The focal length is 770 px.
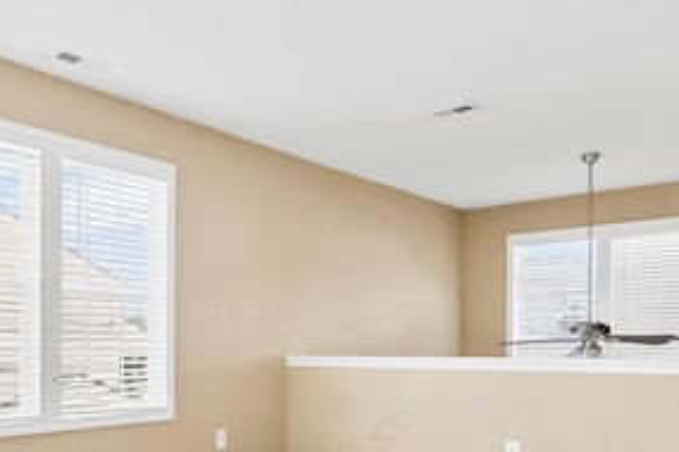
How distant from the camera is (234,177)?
206 inches

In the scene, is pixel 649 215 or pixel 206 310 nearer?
pixel 206 310

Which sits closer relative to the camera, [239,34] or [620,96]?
[239,34]

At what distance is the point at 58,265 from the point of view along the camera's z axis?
3.93m

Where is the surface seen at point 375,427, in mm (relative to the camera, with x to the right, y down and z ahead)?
(225, 1335, 5052)

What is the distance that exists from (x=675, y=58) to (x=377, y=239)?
3026mm

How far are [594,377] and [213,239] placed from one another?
2.41 m

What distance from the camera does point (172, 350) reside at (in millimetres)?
4567

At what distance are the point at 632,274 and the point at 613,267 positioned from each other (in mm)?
172

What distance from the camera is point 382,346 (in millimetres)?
6664

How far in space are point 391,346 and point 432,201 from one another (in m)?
1.58

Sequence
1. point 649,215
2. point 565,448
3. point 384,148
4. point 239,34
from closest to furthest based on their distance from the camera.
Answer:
point 239,34
point 565,448
point 384,148
point 649,215

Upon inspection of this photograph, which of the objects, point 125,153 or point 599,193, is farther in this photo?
point 599,193

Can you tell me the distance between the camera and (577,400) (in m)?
4.44

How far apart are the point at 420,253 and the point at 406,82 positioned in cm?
316

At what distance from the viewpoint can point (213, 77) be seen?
419 centimetres

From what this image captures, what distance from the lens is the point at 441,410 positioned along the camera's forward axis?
484 cm

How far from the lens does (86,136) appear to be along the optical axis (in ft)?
13.8

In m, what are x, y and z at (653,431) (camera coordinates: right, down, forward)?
(1.61, 1.09, 4.19)

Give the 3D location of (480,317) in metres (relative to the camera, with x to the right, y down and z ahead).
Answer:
(1.37, 0.94, 7.93)

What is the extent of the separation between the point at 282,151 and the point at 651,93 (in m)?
2.37

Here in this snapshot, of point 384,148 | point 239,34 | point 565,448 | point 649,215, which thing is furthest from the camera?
point 649,215

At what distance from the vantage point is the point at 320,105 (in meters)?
4.75
